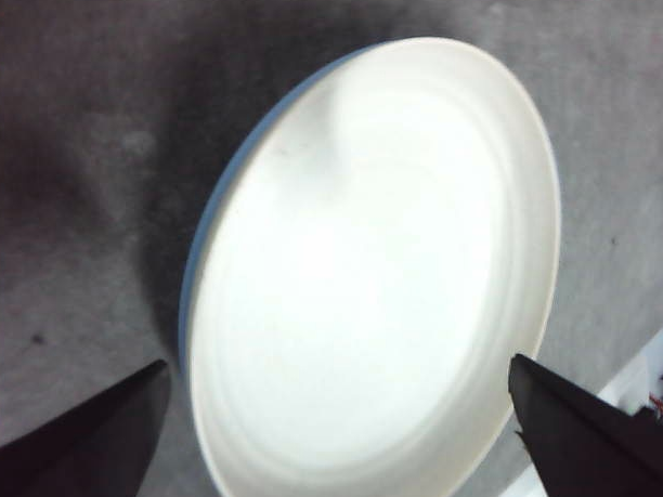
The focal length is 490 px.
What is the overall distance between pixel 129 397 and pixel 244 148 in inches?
3.17

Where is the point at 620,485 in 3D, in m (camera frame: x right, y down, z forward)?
(0.047, 0.039, 0.080)

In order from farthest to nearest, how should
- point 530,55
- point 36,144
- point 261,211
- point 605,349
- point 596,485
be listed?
1. point 605,349
2. point 530,55
3. point 261,211
4. point 36,144
5. point 596,485

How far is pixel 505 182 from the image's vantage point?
0.245m

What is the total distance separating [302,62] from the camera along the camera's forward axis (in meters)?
0.186

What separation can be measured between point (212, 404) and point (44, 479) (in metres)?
0.096

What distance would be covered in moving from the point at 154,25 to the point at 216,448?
141 millimetres

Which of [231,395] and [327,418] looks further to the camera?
[327,418]

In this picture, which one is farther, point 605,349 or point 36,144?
point 605,349

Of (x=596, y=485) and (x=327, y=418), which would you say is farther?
(x=327, y=418)

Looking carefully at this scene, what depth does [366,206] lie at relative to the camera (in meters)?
0.205

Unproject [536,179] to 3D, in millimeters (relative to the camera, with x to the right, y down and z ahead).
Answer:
(103, -35, 246)

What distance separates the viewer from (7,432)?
159 mm

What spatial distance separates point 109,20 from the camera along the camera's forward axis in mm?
149

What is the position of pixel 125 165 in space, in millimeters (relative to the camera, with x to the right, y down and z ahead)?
(-66, -27, 160)

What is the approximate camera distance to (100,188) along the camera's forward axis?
158 mm

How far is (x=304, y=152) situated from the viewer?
0.173 meters

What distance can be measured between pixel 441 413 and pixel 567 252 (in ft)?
0.464

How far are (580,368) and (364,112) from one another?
0.287m

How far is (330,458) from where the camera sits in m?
0.225

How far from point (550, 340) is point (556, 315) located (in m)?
0.018

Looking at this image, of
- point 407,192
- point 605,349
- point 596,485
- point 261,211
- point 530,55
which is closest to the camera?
point 596,485

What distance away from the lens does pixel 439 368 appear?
10.13 inches
